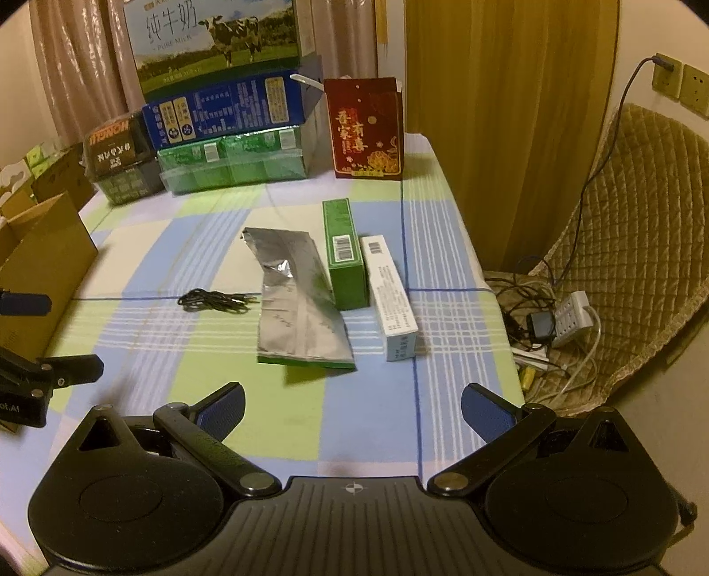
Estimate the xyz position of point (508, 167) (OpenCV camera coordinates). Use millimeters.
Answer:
(364, -329, 672)

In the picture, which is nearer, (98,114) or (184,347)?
(184,347)

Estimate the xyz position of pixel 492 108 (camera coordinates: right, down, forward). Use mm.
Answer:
(294, -422, 567)

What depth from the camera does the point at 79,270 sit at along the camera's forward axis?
387mm

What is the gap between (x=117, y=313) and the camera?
0.345 m

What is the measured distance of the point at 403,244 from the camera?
1.262 ft

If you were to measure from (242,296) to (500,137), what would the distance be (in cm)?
64.0

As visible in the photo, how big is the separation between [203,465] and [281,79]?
487 millimetres

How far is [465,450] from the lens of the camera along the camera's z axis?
223 millimetres

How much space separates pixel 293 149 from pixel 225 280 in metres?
0.240

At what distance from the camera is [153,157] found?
484mm

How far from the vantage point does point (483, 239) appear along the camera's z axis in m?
0.837

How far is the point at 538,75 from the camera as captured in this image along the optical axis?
49.1 cm

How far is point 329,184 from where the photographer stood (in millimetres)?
494

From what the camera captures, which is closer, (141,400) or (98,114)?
(141,400)

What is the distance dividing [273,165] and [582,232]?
679 millimetres

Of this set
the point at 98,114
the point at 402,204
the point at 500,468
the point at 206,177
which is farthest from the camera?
the point at 98,114
